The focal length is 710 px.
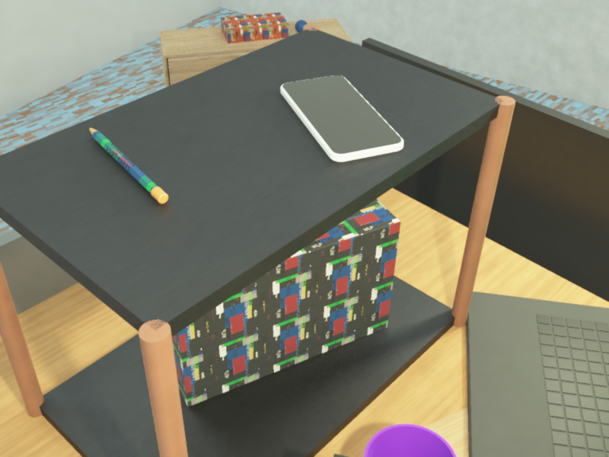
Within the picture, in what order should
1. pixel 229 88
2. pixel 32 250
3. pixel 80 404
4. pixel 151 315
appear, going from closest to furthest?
pixel 151 315
pixel 229 88
pixel 80 404
pixel 32 250

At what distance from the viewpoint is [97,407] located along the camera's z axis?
2.691 feet

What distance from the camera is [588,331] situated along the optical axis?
3.066 ft

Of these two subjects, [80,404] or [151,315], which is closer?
[151,315]

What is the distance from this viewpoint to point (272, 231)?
57.5 centimetres

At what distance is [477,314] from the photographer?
957 millimetres

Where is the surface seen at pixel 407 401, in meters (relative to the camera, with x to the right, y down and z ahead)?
(0.124, 0.207, 0.856)

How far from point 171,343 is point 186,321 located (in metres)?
0.02

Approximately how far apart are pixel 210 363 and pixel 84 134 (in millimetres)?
286

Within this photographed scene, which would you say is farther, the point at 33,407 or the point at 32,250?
the point at 32,250

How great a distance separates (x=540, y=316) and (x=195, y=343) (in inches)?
18.53

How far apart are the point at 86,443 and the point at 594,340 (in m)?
0.64

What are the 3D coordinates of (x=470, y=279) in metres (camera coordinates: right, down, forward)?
(0.209, 0.065, 0.902)

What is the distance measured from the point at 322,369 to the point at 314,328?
0.06 m

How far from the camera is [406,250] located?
107.9 centimetres

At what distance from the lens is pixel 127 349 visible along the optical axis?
89.1cm

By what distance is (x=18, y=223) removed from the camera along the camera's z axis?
1.904ft

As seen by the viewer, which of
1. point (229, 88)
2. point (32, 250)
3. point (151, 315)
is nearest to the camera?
point (151, 315)

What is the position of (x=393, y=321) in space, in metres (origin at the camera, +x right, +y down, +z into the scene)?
(0.116, 0.121, 0.939)

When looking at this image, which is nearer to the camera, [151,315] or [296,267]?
[151,315]

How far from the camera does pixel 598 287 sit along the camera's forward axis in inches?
44.72

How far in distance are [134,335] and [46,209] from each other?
0.37 m

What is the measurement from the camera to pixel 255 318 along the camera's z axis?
2.603 feet
